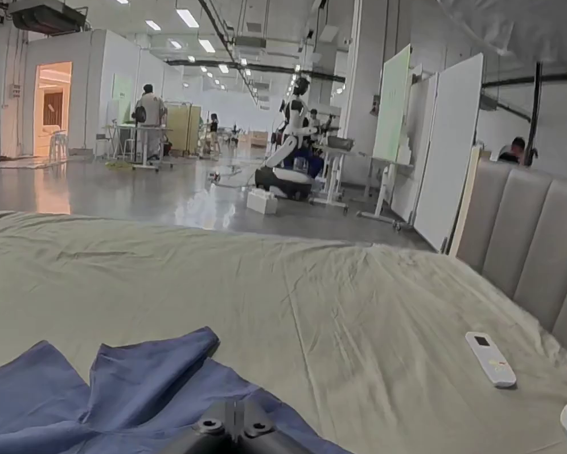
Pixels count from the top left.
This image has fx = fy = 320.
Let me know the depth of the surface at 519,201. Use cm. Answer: 73.4 cm
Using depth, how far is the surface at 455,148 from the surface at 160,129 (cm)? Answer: 491.7 cm
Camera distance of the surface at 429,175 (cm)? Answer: 316.4 cm
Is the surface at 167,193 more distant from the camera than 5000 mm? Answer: Nope
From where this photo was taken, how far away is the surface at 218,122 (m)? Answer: 6.409 m
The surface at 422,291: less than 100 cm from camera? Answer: Yep
